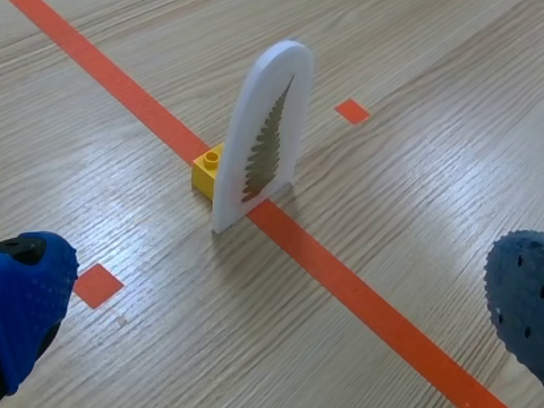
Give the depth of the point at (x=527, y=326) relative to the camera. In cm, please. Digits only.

10.0

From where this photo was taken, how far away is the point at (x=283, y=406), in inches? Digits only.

9.4

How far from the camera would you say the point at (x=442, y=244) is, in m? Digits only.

0.315

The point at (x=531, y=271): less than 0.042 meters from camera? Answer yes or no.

no

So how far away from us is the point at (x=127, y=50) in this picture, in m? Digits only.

0.368

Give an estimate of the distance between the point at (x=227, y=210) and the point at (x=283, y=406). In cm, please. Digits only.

10.4

